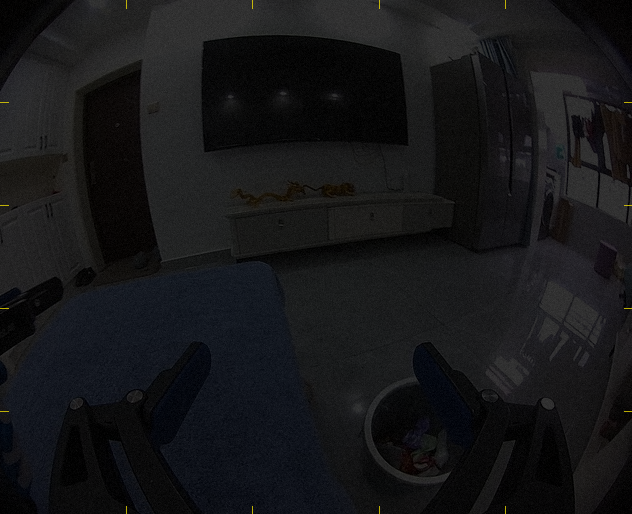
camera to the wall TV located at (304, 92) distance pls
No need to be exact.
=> 1.3 metres
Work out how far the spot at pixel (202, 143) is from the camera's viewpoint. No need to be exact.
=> 1.3 metres
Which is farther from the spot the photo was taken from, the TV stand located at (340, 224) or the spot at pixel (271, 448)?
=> The TV stand located at (340, 224)
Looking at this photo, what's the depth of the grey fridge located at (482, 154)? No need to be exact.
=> 1.4 metres
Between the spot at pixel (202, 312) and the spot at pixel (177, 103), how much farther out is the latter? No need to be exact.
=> 0.8 metres
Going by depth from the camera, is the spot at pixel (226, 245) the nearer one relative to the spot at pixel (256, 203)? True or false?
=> False
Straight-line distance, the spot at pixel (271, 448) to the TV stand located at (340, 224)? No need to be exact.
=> 1.5 metres
